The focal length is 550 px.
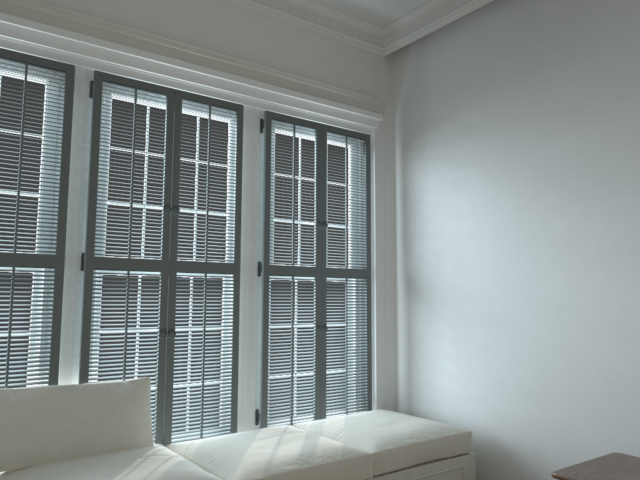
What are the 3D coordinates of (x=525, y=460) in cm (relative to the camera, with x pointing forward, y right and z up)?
(307, 114, -122)

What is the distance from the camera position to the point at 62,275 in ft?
8.80

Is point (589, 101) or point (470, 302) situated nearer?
point (589, 101)

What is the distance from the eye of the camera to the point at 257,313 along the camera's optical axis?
3363 mm

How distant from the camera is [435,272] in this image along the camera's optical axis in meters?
3.69

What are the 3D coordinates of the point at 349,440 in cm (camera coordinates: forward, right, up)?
(297, 16, -108)

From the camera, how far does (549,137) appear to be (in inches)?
121

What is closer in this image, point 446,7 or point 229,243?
point 229,243

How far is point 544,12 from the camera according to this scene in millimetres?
3162

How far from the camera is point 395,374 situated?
12.9 feet

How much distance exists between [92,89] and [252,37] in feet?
3.55

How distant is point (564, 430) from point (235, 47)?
286 cm

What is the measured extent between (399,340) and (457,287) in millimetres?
644

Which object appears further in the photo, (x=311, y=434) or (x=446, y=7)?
(x=446, y=7)

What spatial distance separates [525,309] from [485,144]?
3.41 ft

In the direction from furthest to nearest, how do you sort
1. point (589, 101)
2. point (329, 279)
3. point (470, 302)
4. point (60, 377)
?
1. point (329, 279)
2. point (470, 302)
3. point (589, 101)
4. point (60, 377)

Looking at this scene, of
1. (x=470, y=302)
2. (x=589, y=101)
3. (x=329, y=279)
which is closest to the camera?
(x=589, y=101)

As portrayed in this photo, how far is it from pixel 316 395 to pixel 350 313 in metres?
0.58

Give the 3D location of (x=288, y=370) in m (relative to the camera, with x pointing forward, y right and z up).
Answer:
(3.40, -0.19, -0.80)

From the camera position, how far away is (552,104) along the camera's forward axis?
10.1ft

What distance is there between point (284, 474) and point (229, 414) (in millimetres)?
799

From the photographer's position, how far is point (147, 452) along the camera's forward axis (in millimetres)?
2585

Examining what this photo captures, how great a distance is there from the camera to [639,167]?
8.81ft
